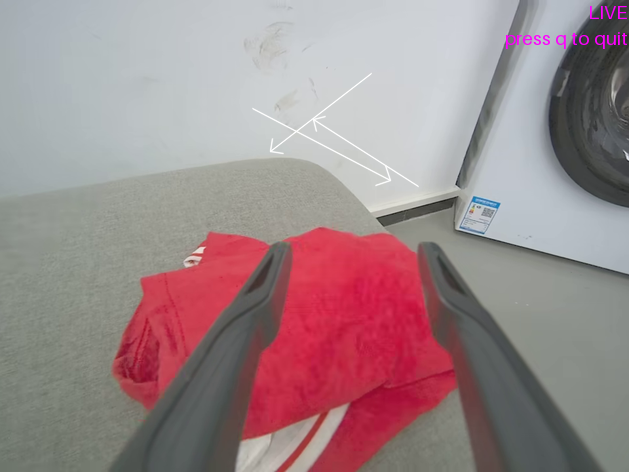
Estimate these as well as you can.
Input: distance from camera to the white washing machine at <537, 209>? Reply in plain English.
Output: Somewhere near 74.1 cm.
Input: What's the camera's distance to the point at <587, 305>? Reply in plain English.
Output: Around 67.1 cm.
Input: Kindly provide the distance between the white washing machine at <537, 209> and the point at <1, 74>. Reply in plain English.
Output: It's about 100.5 cm.
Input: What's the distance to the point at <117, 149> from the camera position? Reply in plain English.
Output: 51.4 cm, roughly.
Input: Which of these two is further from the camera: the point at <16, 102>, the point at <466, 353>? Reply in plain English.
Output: I'd go with the point at <16, 102>.
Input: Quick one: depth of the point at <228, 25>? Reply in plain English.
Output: Maybe 46.4 cm.
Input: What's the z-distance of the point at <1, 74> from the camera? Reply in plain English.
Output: 41.4 cm.
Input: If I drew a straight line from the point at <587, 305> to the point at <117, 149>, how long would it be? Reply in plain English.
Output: It comes to 98.7 cm.
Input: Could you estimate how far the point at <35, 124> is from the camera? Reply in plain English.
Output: It's about 46.0 cm away.
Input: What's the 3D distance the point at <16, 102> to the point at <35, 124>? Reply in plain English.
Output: approx 3.3 cm
